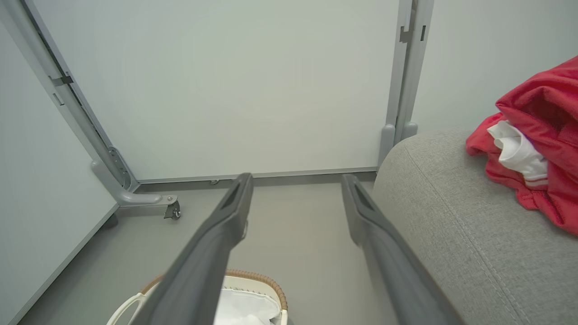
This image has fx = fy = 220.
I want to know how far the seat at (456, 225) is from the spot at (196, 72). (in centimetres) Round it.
69
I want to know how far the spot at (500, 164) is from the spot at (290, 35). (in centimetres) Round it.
52
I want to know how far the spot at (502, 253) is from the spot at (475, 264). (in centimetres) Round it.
3
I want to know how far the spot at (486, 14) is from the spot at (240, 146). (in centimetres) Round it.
76
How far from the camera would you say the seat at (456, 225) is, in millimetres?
261
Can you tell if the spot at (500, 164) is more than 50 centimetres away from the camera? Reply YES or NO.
NO
